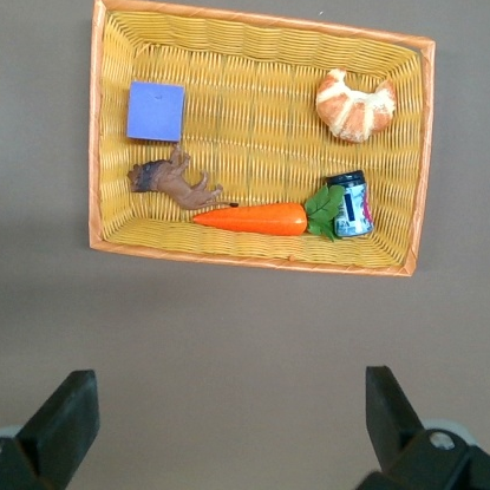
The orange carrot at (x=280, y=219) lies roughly 41 cm from the fingertips.
